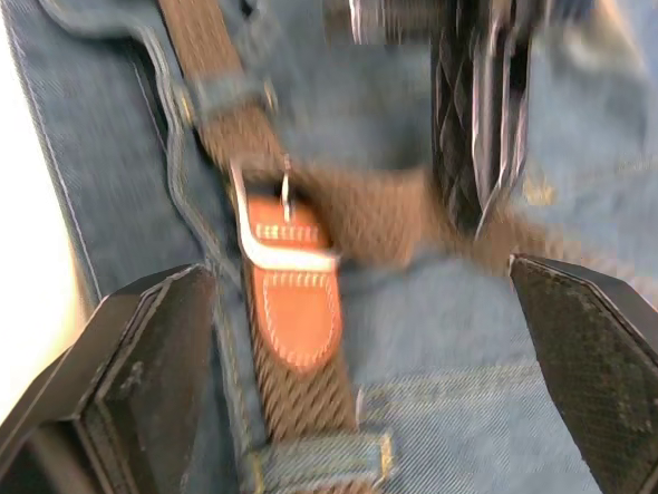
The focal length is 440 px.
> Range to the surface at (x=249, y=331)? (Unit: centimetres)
14.0cm
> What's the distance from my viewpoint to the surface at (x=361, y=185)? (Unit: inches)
5.8in
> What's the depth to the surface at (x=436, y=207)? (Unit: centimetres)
17.4cm
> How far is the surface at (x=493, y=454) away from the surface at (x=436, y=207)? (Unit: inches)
3.8in
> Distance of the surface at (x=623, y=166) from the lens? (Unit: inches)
9.6in
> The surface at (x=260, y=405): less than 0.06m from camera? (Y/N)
N
